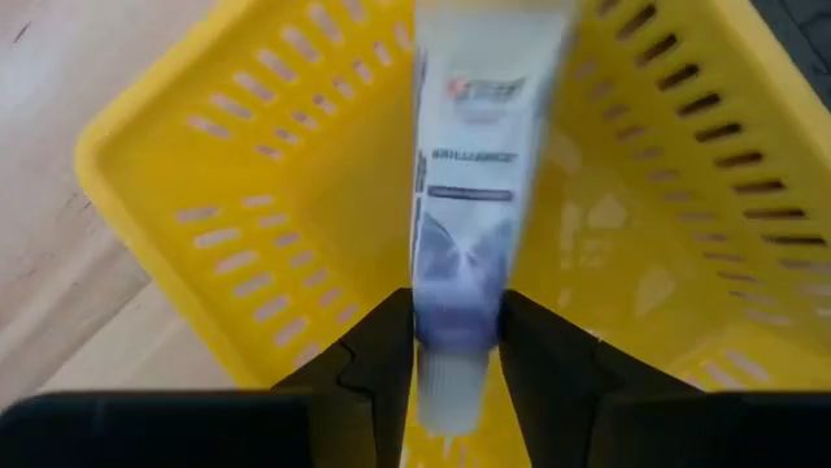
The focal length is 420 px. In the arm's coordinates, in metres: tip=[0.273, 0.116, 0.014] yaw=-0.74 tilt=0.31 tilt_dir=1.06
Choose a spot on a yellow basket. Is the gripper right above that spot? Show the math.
Yellow basket: at (235, 220)
Where the gripper would land: (457, 311)
Error right in the picture ≈ -0.056 m
Error up in the picture ≈ 0.024 m
Picture right, in the arm's axes = (cos(yaw), sin(yaw)) = (cos(-0.74), sin(-0.74)) = (0.738, -0.674)
Picture up, in the arm's axes = (-sin(yaw), cos(yaw)) = (0.674, 0.738)
Move = error right × picture right + error up × picture up = -0.056 × (0.738, -0.674) + 0.024 × (0.674, 0.738) = (-0.025, 0.055) m
Goal = tip + move = (0.273, 0.116) + (-0.025, 0.055) = (0.248, 0.171) m
Distance to move = √((-0.025)² + 0.055²) = 0.060 m
Lined up (within 0.02 m)? 0.060 ≥ 0.02, so no
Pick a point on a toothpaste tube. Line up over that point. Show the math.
Toothpaste tube: at (469, 169)
Where the gripper would land: (457, 311)
Error right in the picture ≈ 0.002 m
Error up in the picture ≈ 0.035 m
Picture right, in the arm's axes = (cos(yaw), sin(yaw)) = (cos(-0.74), sin(-0.74)) = (0.738, -0.674)
Picture up, in the arm's axes = (-sin(yaw), cos(yaw)) = (0.674, 0.738)
Move = error right × picture right + error up × picture up = 0.002 × (0.738, -0.674) + 0.035 × (0.674, 0.738) = (0.025, 0.024) m
Goal = tip + move = (0.273, 0.116) + (0.025, 0.024) = (0.298, 0.140) m
Distance to move = √(0.025² + 0.024²) = 0.035 m
Lined up already (within 0.02 m)? 0.035 ≥ 0.02, so no
